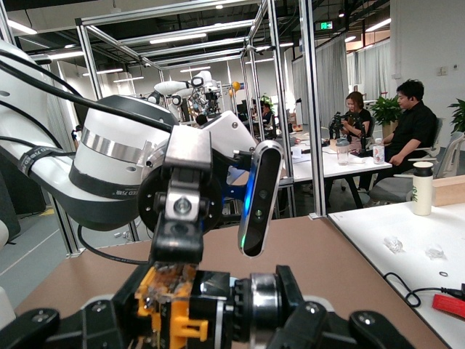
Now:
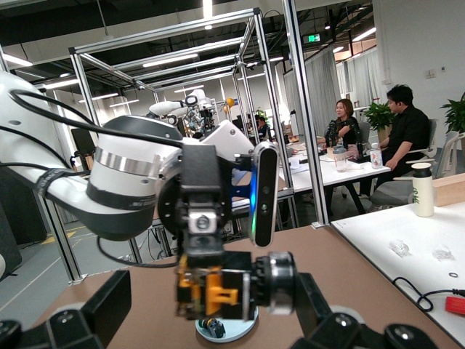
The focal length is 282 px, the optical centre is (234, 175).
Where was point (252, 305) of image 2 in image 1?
moved
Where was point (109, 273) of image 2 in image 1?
[106, 248]
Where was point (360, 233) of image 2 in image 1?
[355, 227]
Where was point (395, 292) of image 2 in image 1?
[385, 287]
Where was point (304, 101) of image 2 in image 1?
[311, 91]
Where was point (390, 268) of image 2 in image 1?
[382, 263]
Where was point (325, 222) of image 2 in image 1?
[322, 214]
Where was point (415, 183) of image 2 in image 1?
[415, 181]
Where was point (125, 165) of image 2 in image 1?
moved
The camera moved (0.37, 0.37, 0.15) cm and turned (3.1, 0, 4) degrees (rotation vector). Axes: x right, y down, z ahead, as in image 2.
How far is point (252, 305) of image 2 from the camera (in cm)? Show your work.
In image 1: it moved, so can't triangulate
Estimated depth ≈ 16.3 cm
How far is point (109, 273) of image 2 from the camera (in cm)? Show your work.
In image 1: (106, 248)
Lens distortion: small
Corrected for the turn = (106, 248) rotated by (-3.1, 0, -4) degrees = (110, 273)
Parallax in x = 110 − 109 = 1 px, too small to triangulate
Estimated depth ≈ 126.5 cm
